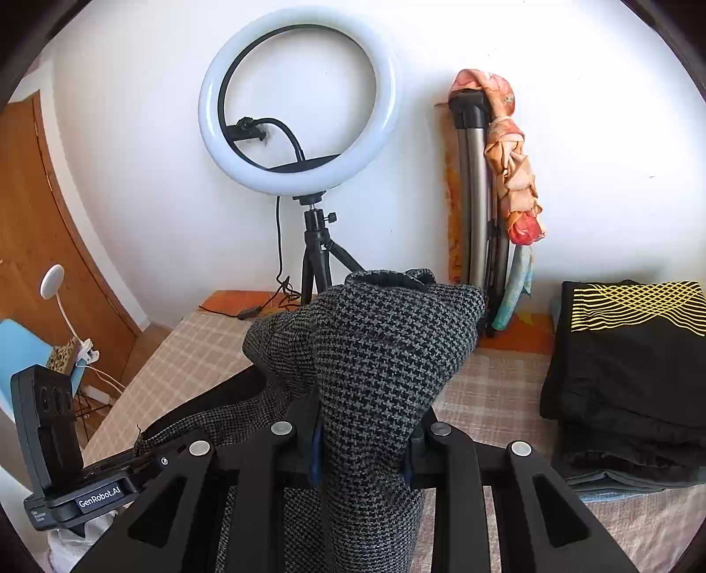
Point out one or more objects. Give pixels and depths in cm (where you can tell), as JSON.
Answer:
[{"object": "pants", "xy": [388, 352], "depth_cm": 8.2}, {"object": "ring light", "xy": [300, 102]}]

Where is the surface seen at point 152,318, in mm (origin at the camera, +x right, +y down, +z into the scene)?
(-1161, 73, 1265)

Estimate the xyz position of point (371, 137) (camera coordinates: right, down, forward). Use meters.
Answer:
(0.015, -0.163, 0.231)

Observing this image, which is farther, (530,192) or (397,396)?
(530,192)

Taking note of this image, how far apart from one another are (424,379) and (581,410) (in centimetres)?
20.8

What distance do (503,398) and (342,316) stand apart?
0.799ft

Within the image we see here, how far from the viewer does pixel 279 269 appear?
505mm

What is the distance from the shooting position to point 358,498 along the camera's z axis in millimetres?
74

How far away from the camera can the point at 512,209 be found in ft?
0.697

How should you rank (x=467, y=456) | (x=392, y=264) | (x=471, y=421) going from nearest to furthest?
(x=467, y=456), (x=471, y=421), (x=392, y=264)

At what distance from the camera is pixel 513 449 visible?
6.3cm

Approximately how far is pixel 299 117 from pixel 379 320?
323 mm

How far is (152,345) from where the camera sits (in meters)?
1.217

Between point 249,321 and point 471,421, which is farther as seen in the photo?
point 249,321

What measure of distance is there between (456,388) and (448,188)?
22.4 centimetres

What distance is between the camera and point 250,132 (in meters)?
0.289

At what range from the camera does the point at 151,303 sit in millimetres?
1103

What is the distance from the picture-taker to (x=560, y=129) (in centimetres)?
18.1
